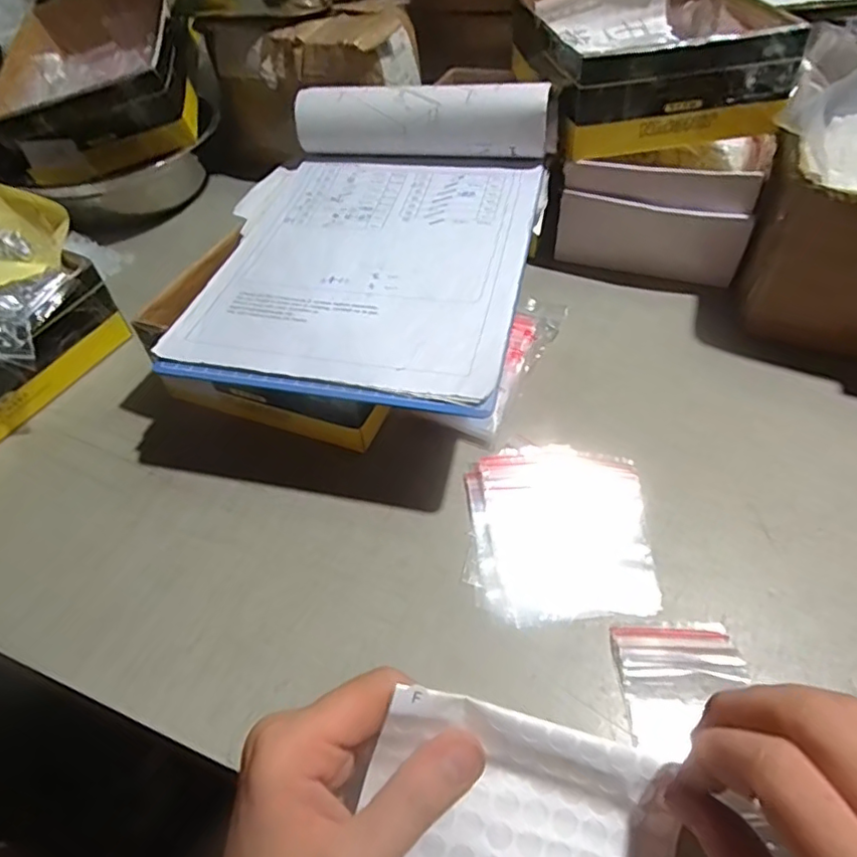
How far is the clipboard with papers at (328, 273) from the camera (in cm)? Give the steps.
Endpoints: (151, 348), (506, 346)
Real span: about 25.0 cm
Apparent span = sqrt((506 - 151)^2 + (348 - 346)^2) = 355 px
Focal length: about 580 px
Distance from the camera = focal length * real span / apparent span = 580 * 25.0 / 355 = 40.8 cm
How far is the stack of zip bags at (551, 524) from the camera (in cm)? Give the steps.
Endpoints: (471, 534), (646, 534)
Real span: about 10.6 cm
Apparent span = 646 - 471 = 175 px
Distance from the camera = focal length * real span / apparent span = 580 * 10.6 / 175 = 35.1 cm
